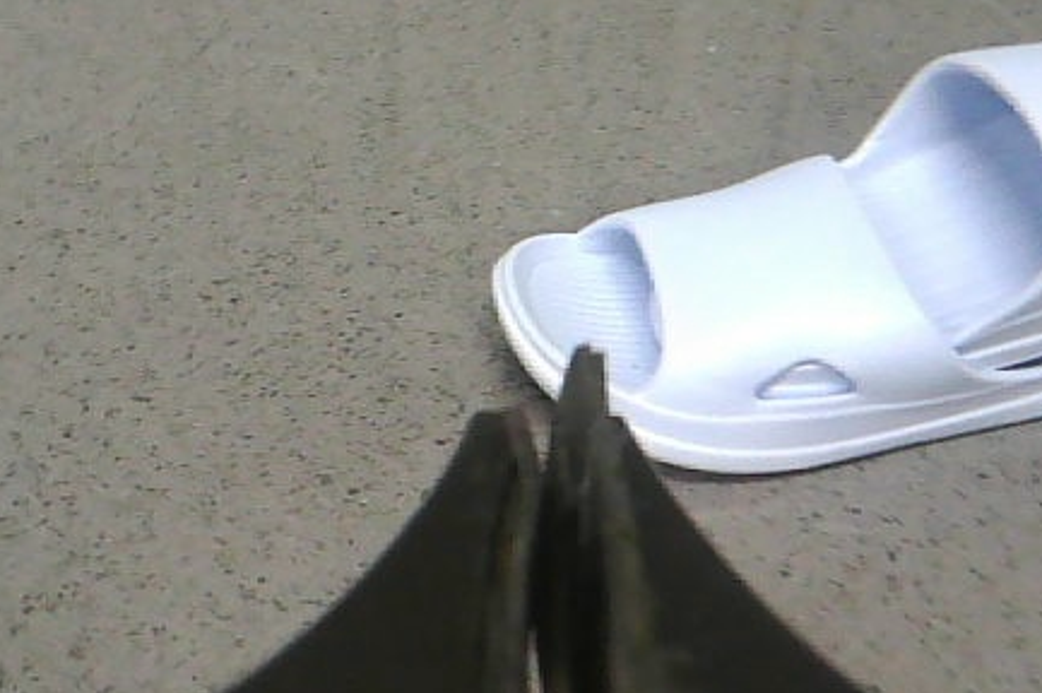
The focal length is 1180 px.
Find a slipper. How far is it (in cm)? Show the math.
Location: (987, 270)
Edge pixels: (893, 106), (967, 430)
Span in pixels = √((967 - 893)² + (430 - 106)²) = 332 px
True span ≈ 11.1 cm
Depth = focal length × true span / span in pixels = 1180 × 11.1 / 332 = 39.5 cm
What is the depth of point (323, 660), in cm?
7.3
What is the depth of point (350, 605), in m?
0.081
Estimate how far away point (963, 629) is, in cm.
32.8
